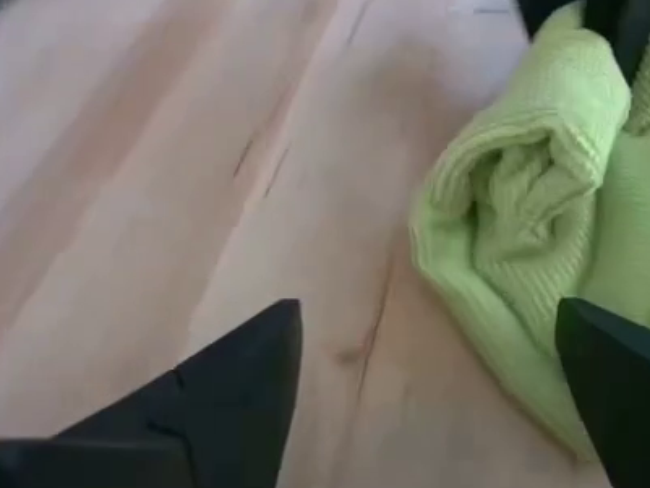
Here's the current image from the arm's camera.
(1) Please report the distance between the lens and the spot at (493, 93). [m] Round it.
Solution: Somewhere near 0.18 metres.
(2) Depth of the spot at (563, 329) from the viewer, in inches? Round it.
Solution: Its depth is about 4 inches.
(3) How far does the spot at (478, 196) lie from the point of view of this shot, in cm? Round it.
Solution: Estimated at 14 centimetres.
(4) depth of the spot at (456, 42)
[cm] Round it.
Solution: It's 20 centimetres away.
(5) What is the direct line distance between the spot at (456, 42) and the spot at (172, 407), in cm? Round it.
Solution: Looks like 18 centimetres.
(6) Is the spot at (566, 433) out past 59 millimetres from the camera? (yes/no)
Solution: Yes
